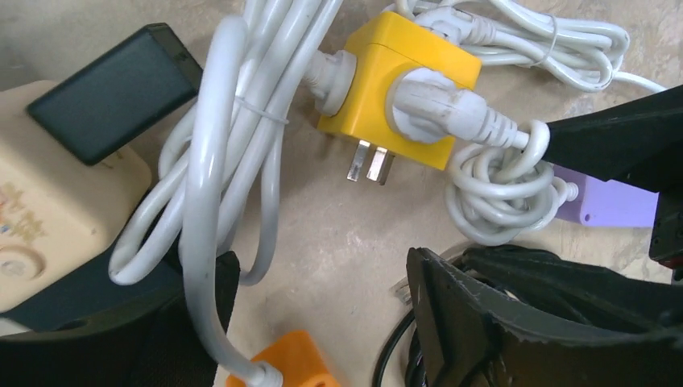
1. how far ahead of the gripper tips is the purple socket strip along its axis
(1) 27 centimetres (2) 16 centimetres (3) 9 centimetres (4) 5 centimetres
3
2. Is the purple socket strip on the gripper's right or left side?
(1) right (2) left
1
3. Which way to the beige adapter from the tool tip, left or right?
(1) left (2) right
1
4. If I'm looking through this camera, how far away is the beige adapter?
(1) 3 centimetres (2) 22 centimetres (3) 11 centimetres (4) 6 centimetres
3
